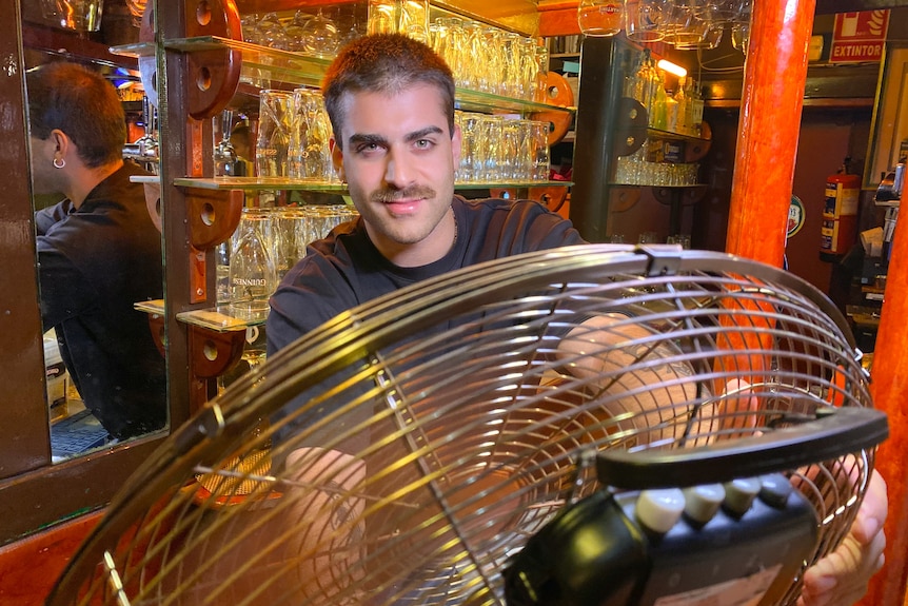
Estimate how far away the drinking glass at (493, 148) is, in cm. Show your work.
Edge pixels: (492, 116), (491, 181)
Physical size ≈ 21.4 cm
Apparent size = √((492 - 491)² + (181 - 116)²) = 65 px
Focal length ≈ 670 px
Distance = focal length · physical size / apparent size = 670 · 21.4 / 65 = 220.6 cm
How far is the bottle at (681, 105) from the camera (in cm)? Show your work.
Edge pixels: (680, 77), (681, 134)
Physical size ≈ 27.2 cm
Apparent size = √((681 - 680)² + (134 - 77)²) = 57 px
Distance = focal length · physical size / apparent size = 670 · 27.2 / 57 = 319.7 cm
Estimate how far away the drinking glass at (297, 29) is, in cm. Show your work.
Edge pixels: (300, 11), (292, 51)
Physical size ≈ 10.6 cm
Apparent size = √((300 - 292)² + (51 - 11)²) = 41 px
Distance = focal length · physical size / apparent size = 670 · 10.6 / 41 = 173.2 cm
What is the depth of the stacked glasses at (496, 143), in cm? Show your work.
Edge pixels: (460, 147), (549, 147)
Physical size ≈ 29.4 cm
Apparent size = 549 - 460 = 89 px
Distance = focal length · physical size / apparent size = 670 · 29.4 / 89 = 221.3 cm
